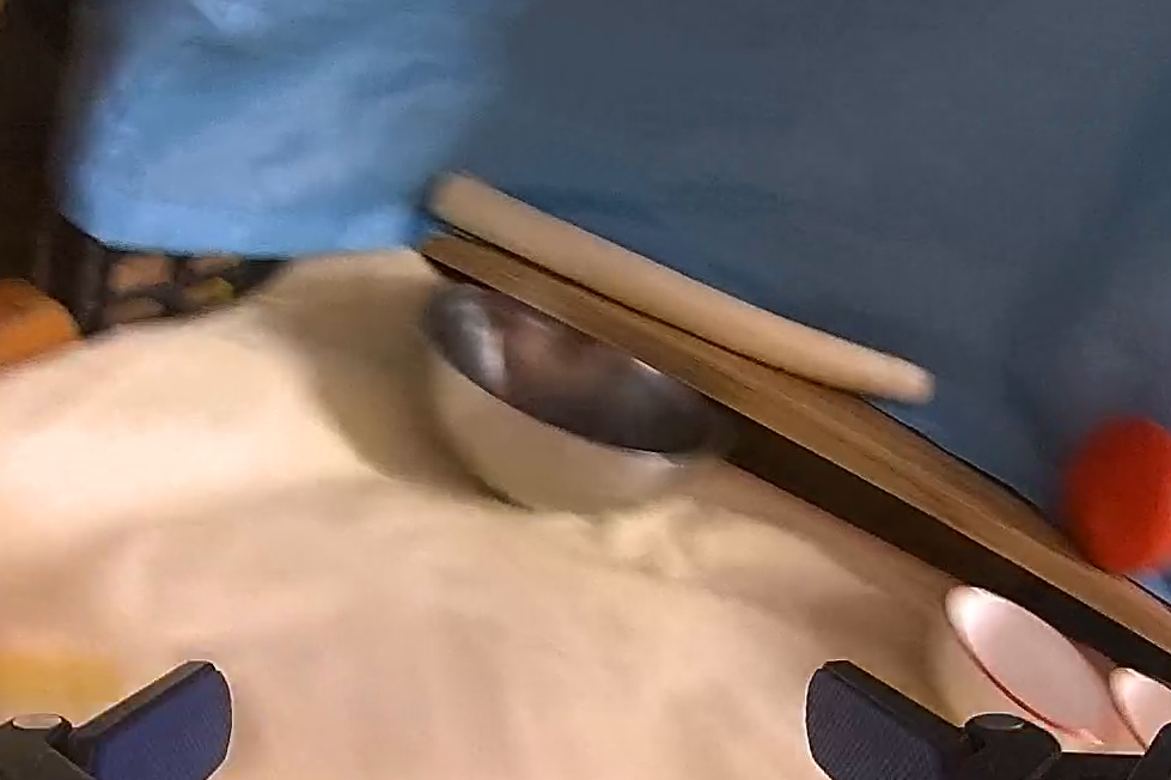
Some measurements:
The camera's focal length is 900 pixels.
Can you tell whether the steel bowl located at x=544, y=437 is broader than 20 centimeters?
nope
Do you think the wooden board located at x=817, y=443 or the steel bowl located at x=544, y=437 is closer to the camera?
the steel bowl
